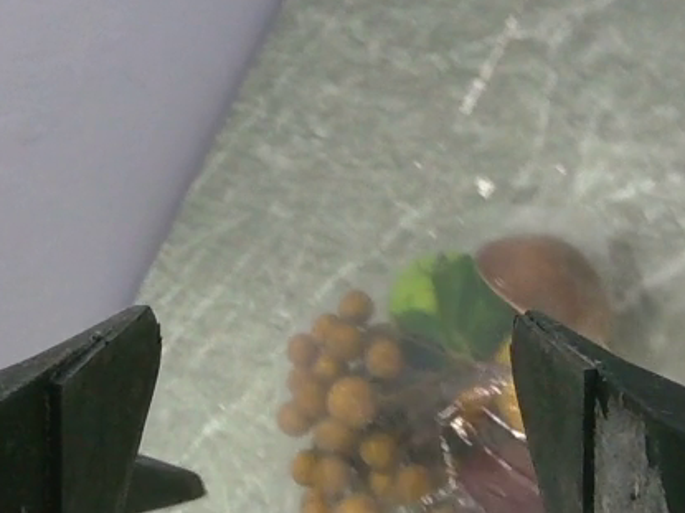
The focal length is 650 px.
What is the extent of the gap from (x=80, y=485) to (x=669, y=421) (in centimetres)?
9.2

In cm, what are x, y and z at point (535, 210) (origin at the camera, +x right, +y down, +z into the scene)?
(12.3, -2.9, 40.8)

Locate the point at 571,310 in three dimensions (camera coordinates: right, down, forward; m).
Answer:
(0.118, 0.028, 0.330)

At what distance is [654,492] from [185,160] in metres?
0.65

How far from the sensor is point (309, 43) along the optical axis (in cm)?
61.1

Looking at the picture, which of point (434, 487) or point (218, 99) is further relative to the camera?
point (218, 99)

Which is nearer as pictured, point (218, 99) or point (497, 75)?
point (497, 75)

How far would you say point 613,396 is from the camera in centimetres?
9.2

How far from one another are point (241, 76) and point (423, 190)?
305mm

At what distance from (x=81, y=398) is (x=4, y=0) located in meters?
0.54

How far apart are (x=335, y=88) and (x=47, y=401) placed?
499 millimetres

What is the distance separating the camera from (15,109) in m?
0.56

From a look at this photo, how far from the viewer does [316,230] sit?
0.53m

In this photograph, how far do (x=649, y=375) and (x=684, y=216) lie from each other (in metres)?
0.29

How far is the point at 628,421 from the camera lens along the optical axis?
8.7 cm

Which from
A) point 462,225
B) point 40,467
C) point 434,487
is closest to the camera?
point 40,467

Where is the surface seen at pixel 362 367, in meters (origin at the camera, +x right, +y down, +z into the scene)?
(0.011, 0.062, 0.366)

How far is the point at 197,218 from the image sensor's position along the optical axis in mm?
638

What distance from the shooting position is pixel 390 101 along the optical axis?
0.52m

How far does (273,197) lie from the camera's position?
1.887 ft

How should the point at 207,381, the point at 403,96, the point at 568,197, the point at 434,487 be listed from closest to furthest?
the point at 434,487 → the point at 568,197 → the point at 403,96 → the point at 207,381

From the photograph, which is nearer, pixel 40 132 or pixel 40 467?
pixel 40 467

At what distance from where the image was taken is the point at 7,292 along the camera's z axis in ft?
2.01
